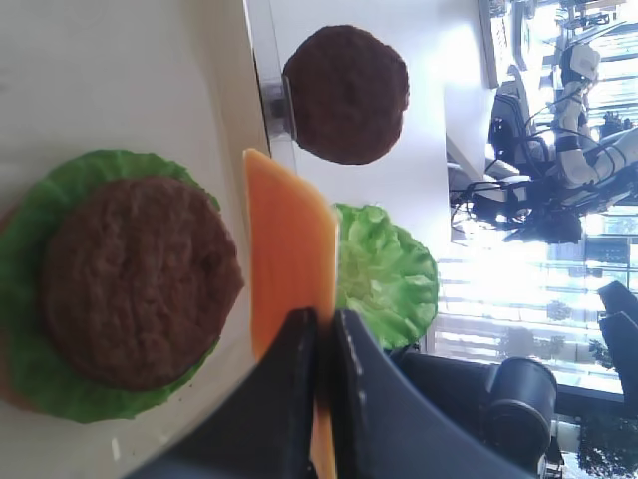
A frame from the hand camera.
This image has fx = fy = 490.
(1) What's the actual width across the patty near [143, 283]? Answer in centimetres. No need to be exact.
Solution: Something like 8 centimetres.
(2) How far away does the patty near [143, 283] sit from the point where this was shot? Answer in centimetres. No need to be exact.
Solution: 20 centimetres.
